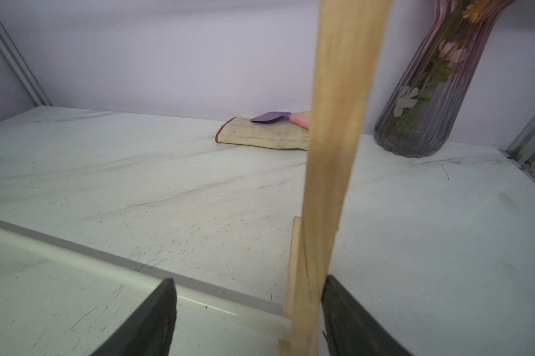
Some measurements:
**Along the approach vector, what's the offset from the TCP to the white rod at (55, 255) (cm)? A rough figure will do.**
10

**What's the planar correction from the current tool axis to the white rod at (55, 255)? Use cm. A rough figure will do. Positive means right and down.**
-22, 10

